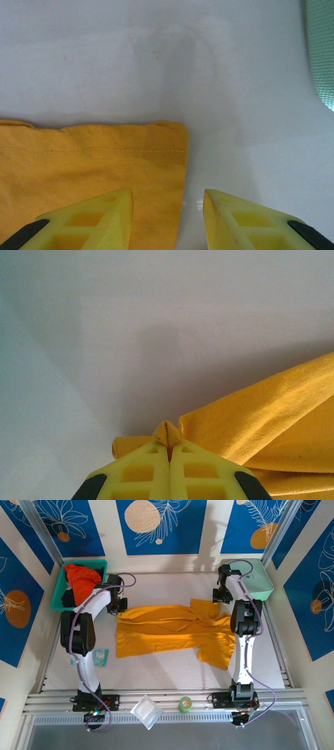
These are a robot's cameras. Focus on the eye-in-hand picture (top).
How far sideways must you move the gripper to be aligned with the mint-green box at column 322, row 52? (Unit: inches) right 2.6
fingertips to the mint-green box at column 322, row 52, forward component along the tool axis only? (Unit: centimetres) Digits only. 2.4
